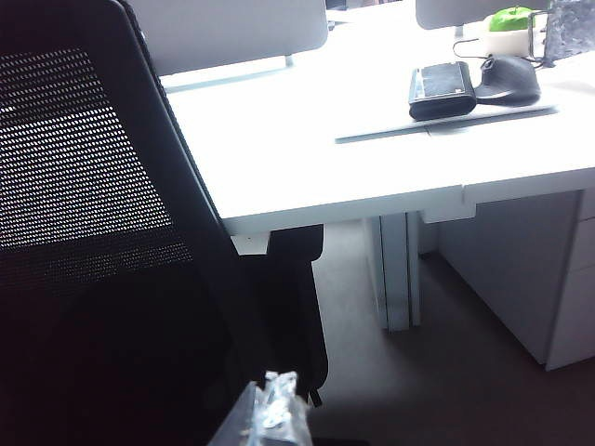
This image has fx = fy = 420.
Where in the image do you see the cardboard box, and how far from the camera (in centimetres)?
No cardboard box in view, so I can't say.
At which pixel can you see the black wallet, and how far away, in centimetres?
(442,90), 59.9 centimeters
